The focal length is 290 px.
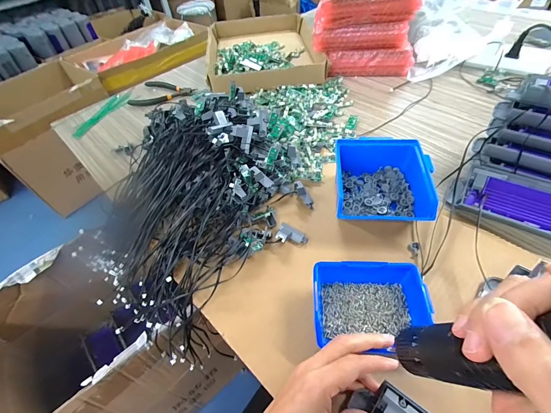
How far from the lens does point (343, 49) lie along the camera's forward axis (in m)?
0.668

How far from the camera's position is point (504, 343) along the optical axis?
4.43 inches

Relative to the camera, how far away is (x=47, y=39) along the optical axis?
1499mm

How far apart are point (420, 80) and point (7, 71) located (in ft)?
5.612

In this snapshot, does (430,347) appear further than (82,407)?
No

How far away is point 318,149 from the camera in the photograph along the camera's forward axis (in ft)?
1.663

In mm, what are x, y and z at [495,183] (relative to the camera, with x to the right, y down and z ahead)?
(312, -32, 407)

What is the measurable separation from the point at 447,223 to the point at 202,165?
0.348m

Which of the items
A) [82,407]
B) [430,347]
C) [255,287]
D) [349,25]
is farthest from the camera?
[349,25]

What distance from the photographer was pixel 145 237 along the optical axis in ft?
1.310

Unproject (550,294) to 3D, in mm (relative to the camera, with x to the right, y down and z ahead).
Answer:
(118, 38, 123)

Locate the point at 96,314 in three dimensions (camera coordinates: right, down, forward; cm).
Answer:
(-55.4, 33.6, 88.9)

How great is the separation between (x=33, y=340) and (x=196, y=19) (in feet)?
7.839

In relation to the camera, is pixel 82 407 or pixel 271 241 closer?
pixel 271 241

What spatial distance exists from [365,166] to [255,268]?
0.783 ft

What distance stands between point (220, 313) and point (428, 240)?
0.275 meters

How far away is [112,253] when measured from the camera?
400mm

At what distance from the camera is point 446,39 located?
68.5 cm

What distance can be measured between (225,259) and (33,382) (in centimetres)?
89.2

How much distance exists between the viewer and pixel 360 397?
26.7 cm

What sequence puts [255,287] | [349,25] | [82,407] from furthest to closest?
[349,25], [82,407], [255,287]

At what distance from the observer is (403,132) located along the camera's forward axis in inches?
21.29

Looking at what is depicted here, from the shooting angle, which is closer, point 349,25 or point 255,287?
point 255,287
